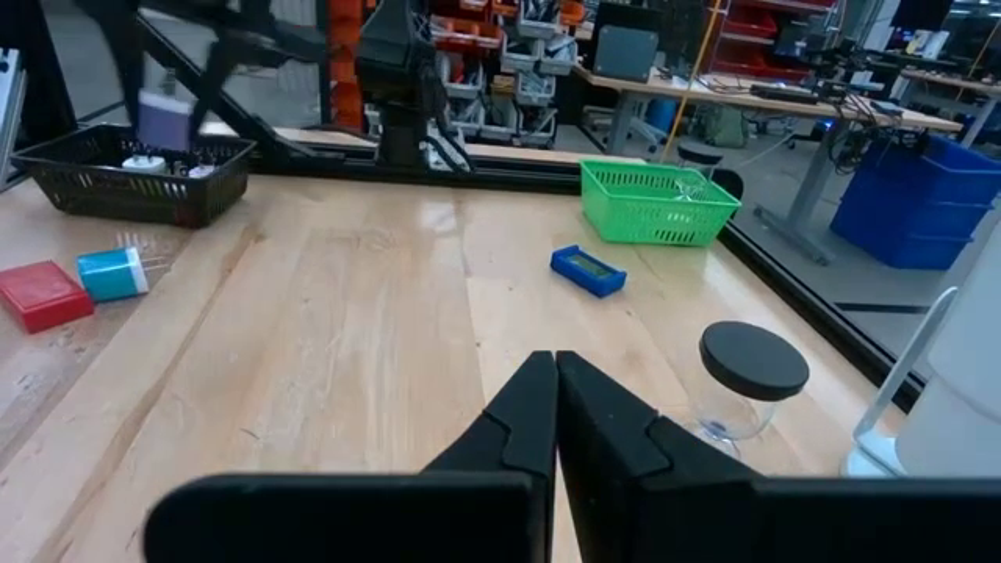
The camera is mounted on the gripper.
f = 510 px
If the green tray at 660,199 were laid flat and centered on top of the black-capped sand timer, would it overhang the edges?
Yes.
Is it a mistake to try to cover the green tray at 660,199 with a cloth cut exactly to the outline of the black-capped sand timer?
Yes.
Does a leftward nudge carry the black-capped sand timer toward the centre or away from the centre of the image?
Toward the centre.
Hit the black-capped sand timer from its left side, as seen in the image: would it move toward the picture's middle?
No.
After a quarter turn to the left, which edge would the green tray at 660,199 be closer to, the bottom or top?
Top.
